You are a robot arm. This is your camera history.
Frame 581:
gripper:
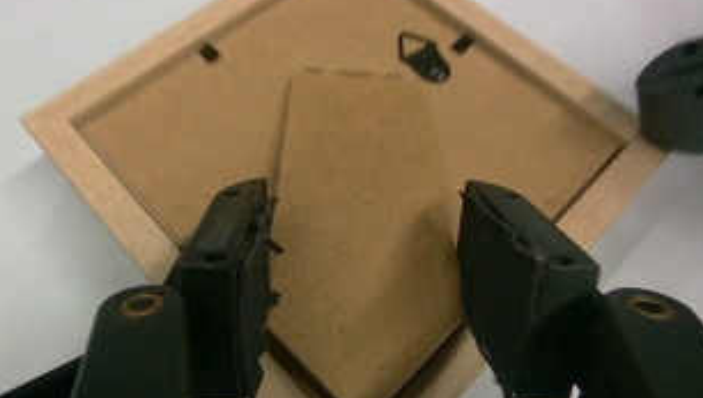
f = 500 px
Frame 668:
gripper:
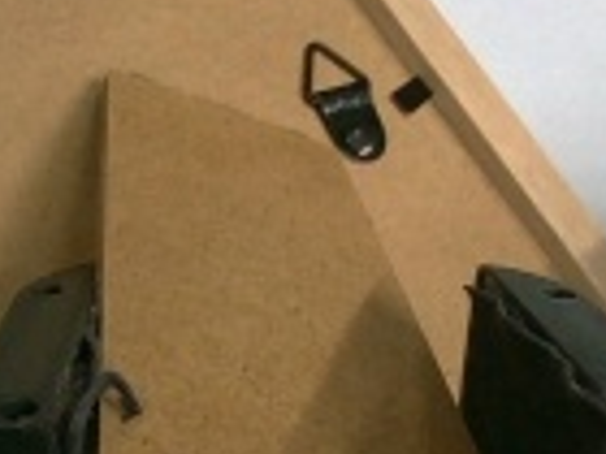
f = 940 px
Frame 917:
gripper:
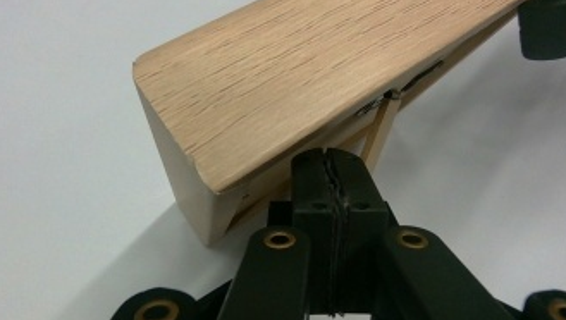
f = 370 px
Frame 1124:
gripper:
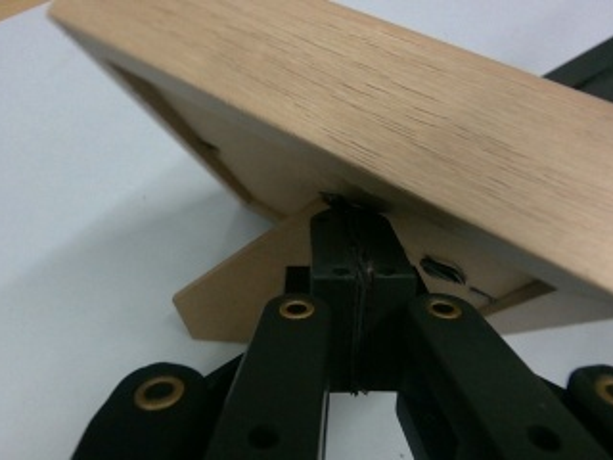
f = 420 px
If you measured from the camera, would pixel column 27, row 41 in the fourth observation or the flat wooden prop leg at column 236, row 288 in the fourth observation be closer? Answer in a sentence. Between pixel column 27, row 41 in the fourth observation and the flat wooden prop leg at column 236, row 288 in the fourth observation, the one more in the foreground is the flat wooden prop leg at column 236, row 288 in the fourth observation.
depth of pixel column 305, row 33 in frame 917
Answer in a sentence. The camera is separated from pixel column 305, row 33 in frame 917 by 4.1 inches.
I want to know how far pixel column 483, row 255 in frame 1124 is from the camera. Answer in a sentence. Judging by eye, pixel column 483, row 255 in frame 1124 is 3.3 inches from the camera.
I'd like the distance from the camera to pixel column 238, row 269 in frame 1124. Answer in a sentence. The depth of pixel column 238, row 269 in frame 1124 is 5.1 inches.
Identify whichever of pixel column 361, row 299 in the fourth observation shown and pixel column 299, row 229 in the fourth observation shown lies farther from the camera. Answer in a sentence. Measured from the camera, the farther of pixel column 361, row 299 in the fourth observation shown and pixel column 299, row 229 in the fourth observation shown is pixel column 299, row 229 in the fourth observation shown.
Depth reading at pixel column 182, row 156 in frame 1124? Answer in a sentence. Measured from the camera, pixel column 182, row 156 in frame 1124 is 8.6 inches away.
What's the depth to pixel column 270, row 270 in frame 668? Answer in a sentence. Pixel column 270, row 270 in frame 668 sits 3.8 inches from the camera.
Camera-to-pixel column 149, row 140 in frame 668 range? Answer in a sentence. Pixel column 149, row 140 in frame 668 has a depth from the camera of 4.2 inches.
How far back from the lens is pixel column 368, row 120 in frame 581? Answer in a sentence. Along the camera's viewing axis, pixel column 368, row 120 in frame 581 is 5.1 inches out.
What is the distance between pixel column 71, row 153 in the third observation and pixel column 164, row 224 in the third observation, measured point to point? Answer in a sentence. The distance separating pixel column 71, row 153 in the third observation and pixel column 164, row 224 in the third observation is roughly 2.9 inches.
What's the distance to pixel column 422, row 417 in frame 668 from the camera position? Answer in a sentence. Seen from the camera, pixel column 422, row 417 in frame 668 lies at a depth of 3.5 inches.
